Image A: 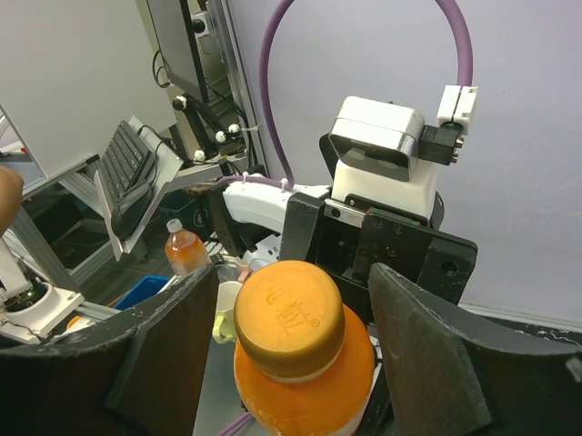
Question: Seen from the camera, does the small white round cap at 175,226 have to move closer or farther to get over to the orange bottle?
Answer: closer

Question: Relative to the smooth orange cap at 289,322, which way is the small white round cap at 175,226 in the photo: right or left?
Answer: left

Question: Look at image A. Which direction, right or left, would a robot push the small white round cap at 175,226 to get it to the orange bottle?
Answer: right

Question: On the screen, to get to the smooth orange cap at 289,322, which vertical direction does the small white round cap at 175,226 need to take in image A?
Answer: down

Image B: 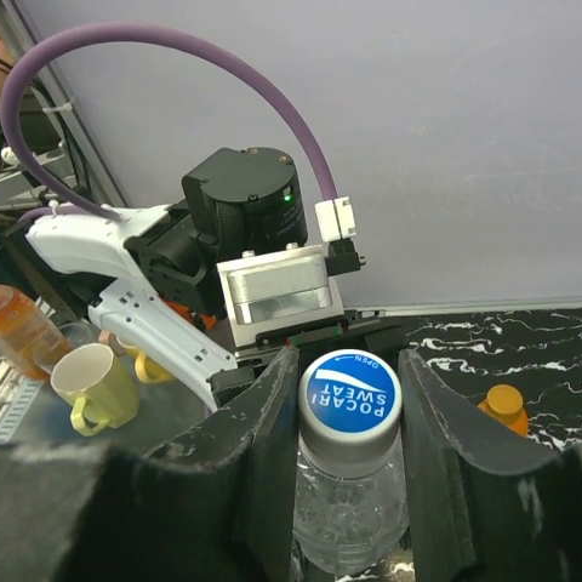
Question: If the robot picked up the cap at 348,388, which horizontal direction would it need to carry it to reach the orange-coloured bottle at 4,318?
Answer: left

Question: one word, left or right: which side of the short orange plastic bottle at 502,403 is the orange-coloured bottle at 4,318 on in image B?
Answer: left

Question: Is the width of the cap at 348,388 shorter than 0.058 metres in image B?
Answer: yep

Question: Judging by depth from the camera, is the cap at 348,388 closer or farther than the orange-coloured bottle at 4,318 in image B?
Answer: closer

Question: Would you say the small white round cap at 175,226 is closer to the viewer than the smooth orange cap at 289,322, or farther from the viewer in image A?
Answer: farther

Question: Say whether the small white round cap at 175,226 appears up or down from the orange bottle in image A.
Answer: up

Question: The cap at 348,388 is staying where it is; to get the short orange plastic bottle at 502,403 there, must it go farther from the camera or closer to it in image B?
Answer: closer

